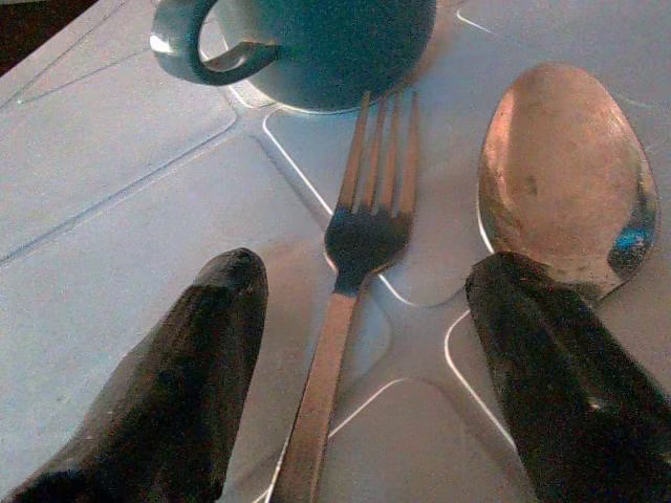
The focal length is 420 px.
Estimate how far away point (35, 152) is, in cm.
16.6
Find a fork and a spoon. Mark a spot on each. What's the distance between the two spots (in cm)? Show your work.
Fork: at (351, 303), depth: about 10.2 cm
Spoon: at (566, 177), depth: about 10.3 cm
Gap in the image plane: about 6.1 cm
Depth gap = 10.3 - 10.2 = 0.1 cm
Distance = sqrt(gap in the image plane^2 + depth gap^2) = sqrt(6.1^2 + 0.1^2) = 6.1 cm
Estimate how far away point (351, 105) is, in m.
0.145
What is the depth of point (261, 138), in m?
0.146
